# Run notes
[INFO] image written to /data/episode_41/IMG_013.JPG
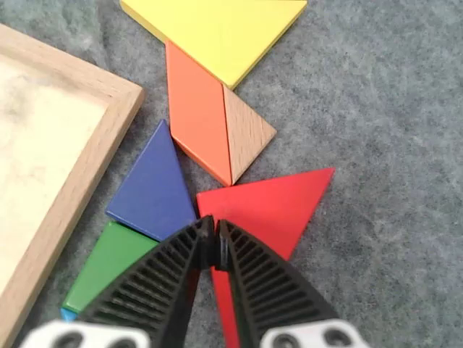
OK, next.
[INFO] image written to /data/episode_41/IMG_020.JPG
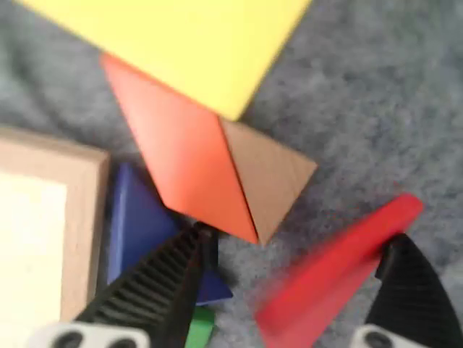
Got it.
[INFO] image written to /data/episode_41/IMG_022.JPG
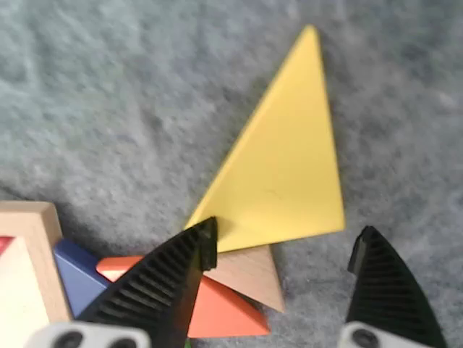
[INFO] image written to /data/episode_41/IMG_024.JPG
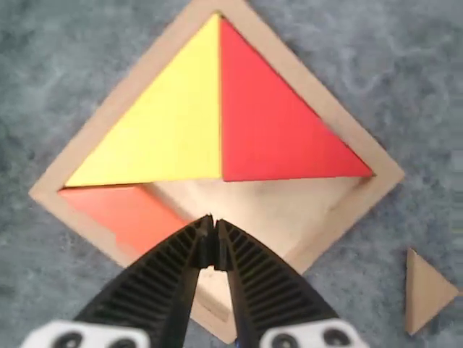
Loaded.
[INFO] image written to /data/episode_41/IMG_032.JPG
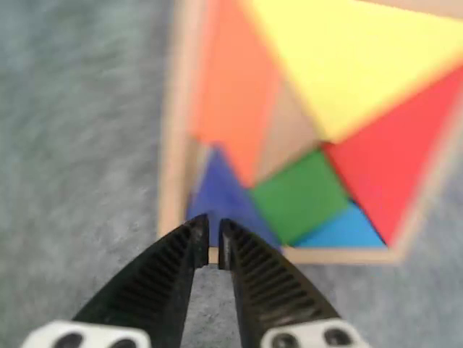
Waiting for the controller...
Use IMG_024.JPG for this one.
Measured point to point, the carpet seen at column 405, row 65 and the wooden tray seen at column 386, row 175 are 5.0 cm apart.
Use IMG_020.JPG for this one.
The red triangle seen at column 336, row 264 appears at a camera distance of 10.8 cm.
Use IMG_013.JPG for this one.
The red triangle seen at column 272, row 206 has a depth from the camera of 14.8 cm.
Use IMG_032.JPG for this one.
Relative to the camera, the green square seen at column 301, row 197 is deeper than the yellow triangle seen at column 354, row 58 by 2.3 cm.
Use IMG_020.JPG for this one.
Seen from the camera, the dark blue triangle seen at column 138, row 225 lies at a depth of 11.0 cm.
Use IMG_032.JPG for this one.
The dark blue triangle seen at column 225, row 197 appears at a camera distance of 13.6 cm.
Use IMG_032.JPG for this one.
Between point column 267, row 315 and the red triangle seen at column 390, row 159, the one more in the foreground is point column 267, row 315.
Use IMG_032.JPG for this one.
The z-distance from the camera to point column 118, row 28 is 10.7 cm.
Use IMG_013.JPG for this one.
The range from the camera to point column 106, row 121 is 14.0 cm.
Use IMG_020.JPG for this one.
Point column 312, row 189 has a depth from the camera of 11.5 cm.
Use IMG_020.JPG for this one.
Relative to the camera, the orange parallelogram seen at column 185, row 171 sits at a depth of 10.6 cm.
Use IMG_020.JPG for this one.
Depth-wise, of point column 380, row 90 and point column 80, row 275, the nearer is point column 380, row 90.
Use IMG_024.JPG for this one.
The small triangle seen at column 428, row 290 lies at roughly 16.6 cm from the camera.
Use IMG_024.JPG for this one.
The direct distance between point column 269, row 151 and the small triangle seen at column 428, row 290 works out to 10.9 cm.
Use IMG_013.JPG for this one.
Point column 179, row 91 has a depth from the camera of 15.4 cm.
